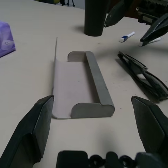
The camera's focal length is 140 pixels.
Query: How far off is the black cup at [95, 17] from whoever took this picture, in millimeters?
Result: About 403 millimeters.
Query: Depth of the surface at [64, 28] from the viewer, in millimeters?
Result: Looks like 477 millimeters.
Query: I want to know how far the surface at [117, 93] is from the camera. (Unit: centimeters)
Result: 23.2 centimeters.
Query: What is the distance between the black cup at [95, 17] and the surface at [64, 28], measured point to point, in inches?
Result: ~5.0 inches
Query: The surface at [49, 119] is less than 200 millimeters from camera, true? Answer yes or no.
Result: Yes
